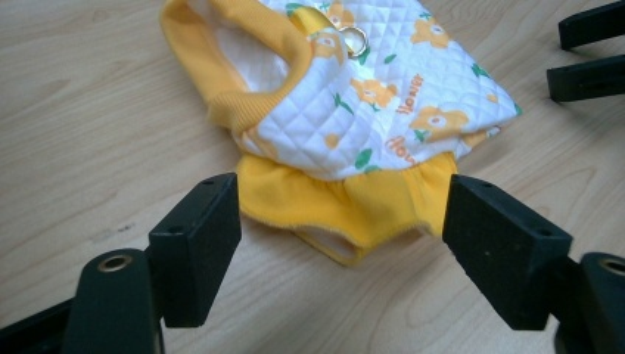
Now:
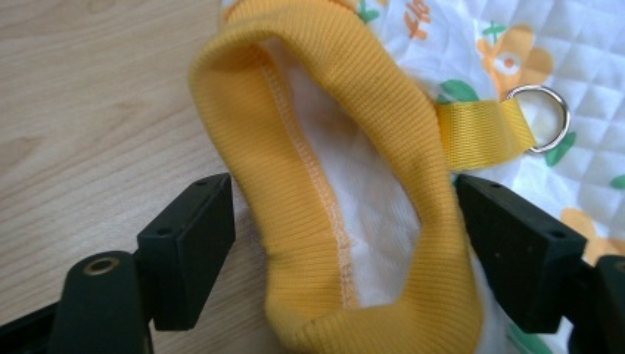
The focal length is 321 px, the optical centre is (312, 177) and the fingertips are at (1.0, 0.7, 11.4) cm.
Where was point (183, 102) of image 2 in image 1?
[154, 58]
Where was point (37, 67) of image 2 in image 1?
[64, 48]
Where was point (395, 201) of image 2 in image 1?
[274, 68]
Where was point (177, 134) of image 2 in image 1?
[152, 73]
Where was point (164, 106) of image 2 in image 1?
[143, 61]
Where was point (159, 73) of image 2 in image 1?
[139, 46]
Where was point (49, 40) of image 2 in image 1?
[70, 36]
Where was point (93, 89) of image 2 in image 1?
[99, 56]
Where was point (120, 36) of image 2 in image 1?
[113, 31]
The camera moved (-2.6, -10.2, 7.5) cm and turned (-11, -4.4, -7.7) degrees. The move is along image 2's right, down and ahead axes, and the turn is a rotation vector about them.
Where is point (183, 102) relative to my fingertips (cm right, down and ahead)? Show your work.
Match in image 1: (154, 58)
Lens distortion: small
With the camera's turn undone = (154, 58) rotated by (11, 4.4, 7.7) degrees = (192, -33)
Parallax in y = -33 - 102 = -135 px
Pixels from centre = -33 - 177 = -210 px
Depth = (focal length * move down - pixels from centre * move ahead) / parallax = (321 * (-10.2) - (-210) * 7.5) / (-135) = (-3274.2 - (-1575)) / (-135) = -1699.2 / (-135) = 12.6 cm
Right of the camera = (x - centre x) * depth / focal length = (183 - 312) * 12.6 / 321 = -5.1 cm
Down from the camera = (y - centre y) * depth / focal length = (102 - 177) * 12.6 / 321 = -2.9 cm
From the fingertips = (right, down, depth) - fingertips = (-5.1, -2.9, 12.6) - (1.0, 0.7, 11.4) = (-6.1, -3.6, 1.2) cm
If I closed now, would that point be between the fingertips? no
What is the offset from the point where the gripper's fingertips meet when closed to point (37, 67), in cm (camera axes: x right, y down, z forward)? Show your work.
Match in image 1: (64, 48)
Lens distortion: small
With the camera's turn undone = (64, 48) rotated by (11, 4.4, 7.7) degrees = (101, -54)
Parallax in y = -54 - 67 = -121 px
Pixels from centre = -54 - 177 = -231 px
Depth = (focal length * move down - pixels from centre * move ahead) / parallax = (321 * (-10.2) - (-231) * 7.5) / (-121) = (-3274.2 - (-1732.5)) / (-121) = -1541.7 / (-121) = 12.7 cm
Right of the camera = (x - centre x) * depth / focal length = (37 - 312) * 12.7 / 321 = -10.9 cm
Down from the camera = (y - centre y) * depth / focal length = (67 - 177) * 12.7 / 321 = -4.4 cm
From the fingertips = (right, down, depth) - fingertips = (-10.9, -4.4, 12.7) - (1.0, 0.7, 11.4) = (-11.9, -5.1, 1.3) cm
If I closed now, would that point be between the fingertips? no
